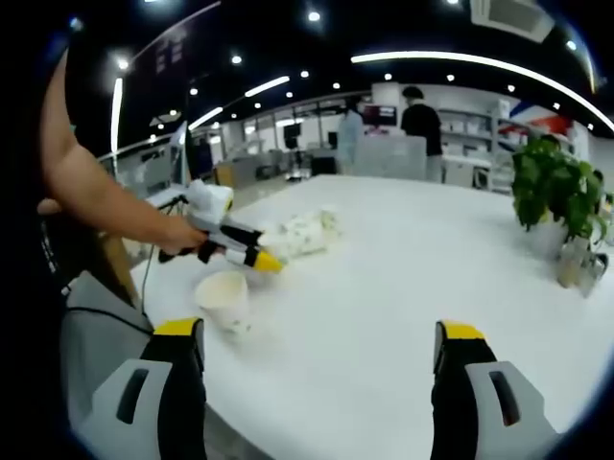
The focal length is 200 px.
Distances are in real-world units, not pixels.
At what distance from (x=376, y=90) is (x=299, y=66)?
6.721 ft

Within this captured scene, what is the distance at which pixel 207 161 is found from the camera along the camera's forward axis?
4.70m

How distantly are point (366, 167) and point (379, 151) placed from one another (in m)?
0.13

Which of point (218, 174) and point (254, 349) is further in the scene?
point (218, 174)

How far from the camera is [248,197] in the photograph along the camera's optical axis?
4015 mm

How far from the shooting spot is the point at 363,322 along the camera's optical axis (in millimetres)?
266

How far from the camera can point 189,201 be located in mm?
269

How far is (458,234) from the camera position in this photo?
45.1cm

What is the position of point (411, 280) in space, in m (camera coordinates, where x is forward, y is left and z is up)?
(0.332, -0.171, -0.086)

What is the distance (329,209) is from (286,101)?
5558mm

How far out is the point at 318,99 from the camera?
4642 millimetres

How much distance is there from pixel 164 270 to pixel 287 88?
18.853 feet

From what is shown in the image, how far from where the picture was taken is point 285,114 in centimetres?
480.2

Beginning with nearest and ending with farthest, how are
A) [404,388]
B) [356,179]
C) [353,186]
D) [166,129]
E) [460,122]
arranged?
[404,388] → [353,186] → [356,179] → [460,122] → [166,129]

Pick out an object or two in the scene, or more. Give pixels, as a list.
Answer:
- single cup [224,299]

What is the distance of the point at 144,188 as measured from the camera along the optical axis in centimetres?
362.5

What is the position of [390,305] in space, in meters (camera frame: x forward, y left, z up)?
(0.288, -0.116, -0.113)

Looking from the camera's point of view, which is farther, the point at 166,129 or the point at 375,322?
the point at 166,129
